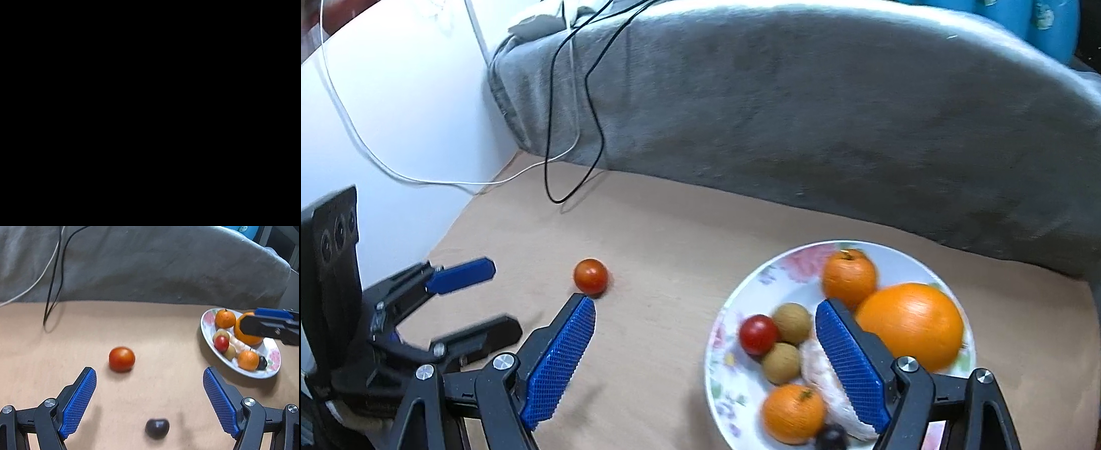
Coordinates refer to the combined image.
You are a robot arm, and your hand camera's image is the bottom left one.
**Question:** Grasp planning: width of the tomato at <122, 359>?
**Answer:** roughly 33mm

**Question:** Give the 3D distance separating the tomato at <122, 359> and the tan table at <19, 350>.
**Answer:** roughly 154mm

**Question:** For this photo, is the tan table at <19, 350> or the dark grape at <157, 428> closer to the camera?
**Answer:** the dark grape

